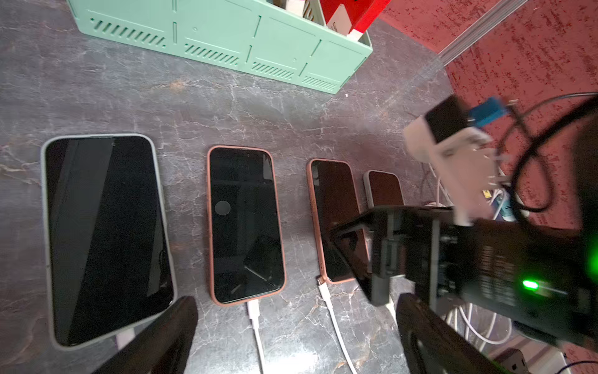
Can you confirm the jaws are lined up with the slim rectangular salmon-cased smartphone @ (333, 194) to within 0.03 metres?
No
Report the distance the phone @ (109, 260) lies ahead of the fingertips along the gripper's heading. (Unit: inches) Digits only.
2.3
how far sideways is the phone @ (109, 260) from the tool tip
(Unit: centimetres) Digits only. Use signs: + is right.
-14.4
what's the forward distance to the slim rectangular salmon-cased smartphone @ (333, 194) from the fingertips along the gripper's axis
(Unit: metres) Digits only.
0.188
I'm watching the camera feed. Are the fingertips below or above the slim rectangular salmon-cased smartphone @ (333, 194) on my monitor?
Below
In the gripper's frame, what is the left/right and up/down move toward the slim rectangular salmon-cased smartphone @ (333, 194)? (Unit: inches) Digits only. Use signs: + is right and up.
(2.0, -2.0)
